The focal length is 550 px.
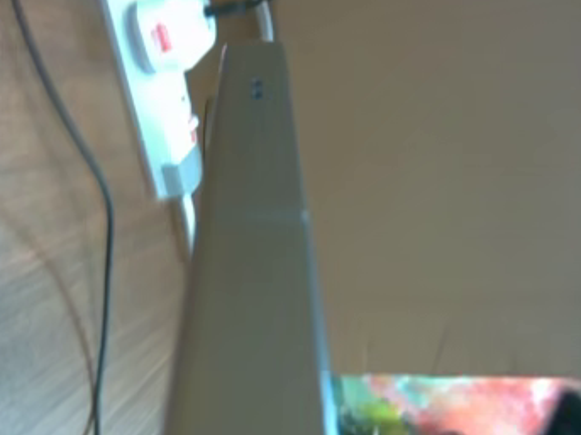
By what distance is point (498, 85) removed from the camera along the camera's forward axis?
77.1cm

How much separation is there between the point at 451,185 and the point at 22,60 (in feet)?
2.140

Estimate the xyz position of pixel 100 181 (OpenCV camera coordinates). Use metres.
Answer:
(-0.122, -0.023, 0.346)

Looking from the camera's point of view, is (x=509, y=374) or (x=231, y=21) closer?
(x=231, y=21)

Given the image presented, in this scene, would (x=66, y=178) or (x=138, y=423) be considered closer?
(x=66, y=178)

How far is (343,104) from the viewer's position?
821 millimetres

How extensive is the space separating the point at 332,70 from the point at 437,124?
0.551 ft

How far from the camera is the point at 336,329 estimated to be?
0.913 metres

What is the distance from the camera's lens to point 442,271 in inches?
33.56

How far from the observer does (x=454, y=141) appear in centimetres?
80.1

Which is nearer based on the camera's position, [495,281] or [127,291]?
[127,291]

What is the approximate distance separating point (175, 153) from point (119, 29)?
0.307ft

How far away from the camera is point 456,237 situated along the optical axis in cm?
83.6

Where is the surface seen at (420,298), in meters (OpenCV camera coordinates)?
(0.201, 0.128, 0.870)

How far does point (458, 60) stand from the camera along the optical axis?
0.772m

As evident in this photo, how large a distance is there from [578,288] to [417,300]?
22.5cm

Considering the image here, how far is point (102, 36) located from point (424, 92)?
53.3cm

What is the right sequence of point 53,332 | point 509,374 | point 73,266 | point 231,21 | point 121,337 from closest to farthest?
point 53,332 < point 73,266 < point 121,337 < point 231,21 < point 509,374

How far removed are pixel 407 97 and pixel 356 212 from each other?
0.603ft

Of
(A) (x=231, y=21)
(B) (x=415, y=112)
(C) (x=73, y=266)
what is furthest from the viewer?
(B) (x=415, y=112)

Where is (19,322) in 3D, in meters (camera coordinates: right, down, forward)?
(-0.140, 0.054, 0.270)

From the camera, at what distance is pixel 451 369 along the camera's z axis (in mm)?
889

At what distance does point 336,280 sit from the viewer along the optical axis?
0.892m
